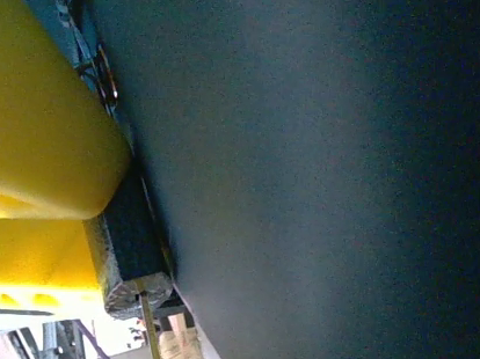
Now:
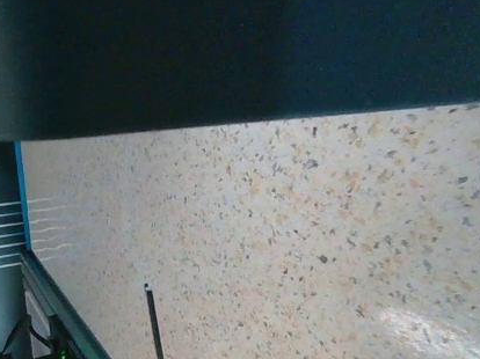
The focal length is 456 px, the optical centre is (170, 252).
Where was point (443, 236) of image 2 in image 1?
out of view
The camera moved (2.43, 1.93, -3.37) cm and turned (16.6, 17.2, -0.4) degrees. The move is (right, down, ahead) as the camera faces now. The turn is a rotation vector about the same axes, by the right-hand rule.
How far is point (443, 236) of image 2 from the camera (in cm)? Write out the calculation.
Match in image 1: out of view, so can't triangulate
Estimated depth ≈ 13.2 cm
